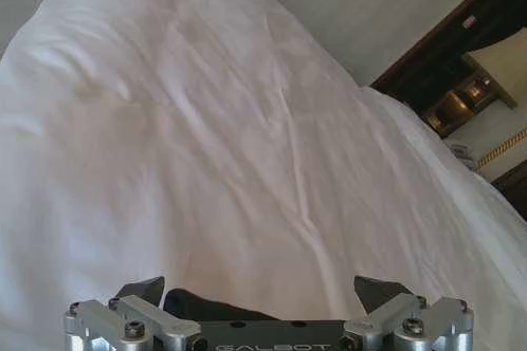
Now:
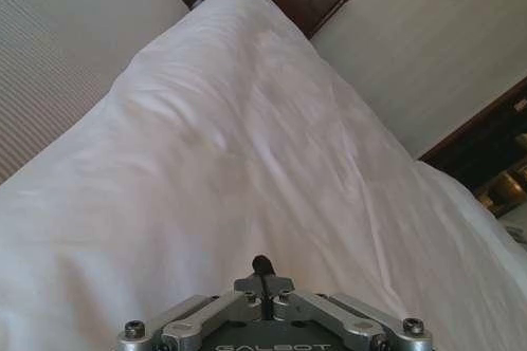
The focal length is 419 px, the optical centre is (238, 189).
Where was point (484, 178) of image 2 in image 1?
[434, 98]
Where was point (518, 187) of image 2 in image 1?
[463, 106]
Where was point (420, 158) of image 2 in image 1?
[373, 82]
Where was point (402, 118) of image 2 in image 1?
[354, 44]
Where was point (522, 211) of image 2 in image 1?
[467, 129]
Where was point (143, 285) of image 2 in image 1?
[23, 247]
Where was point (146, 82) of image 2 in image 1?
[44, 32]
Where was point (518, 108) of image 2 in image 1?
[466, 25]
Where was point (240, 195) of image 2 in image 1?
[142, 145]
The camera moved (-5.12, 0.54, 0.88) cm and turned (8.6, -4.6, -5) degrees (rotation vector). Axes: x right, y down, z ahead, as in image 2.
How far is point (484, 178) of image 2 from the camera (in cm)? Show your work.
Match in image 1: (434, 98)
Lens distortion: small
Corrected for the turn = (434, 98) rotated by (-8.6, 4.6, 5) degrees = (477, 179)
Shift in x = 477 - 484 = -7 px, too small to triangulate
Depth ≈ 337.3 cm
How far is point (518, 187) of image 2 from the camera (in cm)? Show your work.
Match in image 1: (463, 106)
Lens distortion: small
Corrected for the turn = (463, 106) rotated by (-8.6, 4.6, 5) degrees = (508, 189)
Shift in x = 508 - 518 = -10 px
Pixels from centre = 508 - 238 = 270 px
Depth = (focal length * move right - pixels from centre * move ahead) / shift = (419 * (-5.12) - 270 * 0.88) / (-10) = (-2145.28 - 237.6) / (-10) = -2382.88 / (-10) = 238.3 cm
